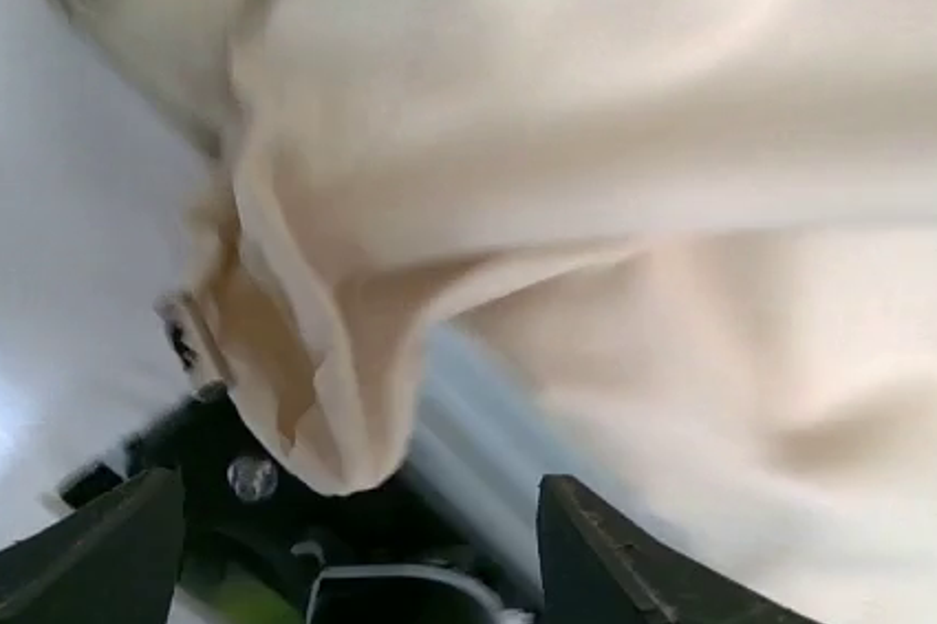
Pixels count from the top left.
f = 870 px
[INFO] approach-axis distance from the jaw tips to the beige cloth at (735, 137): 9.4 cm.
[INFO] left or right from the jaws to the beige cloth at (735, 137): Right.
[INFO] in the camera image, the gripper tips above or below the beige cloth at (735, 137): Below.
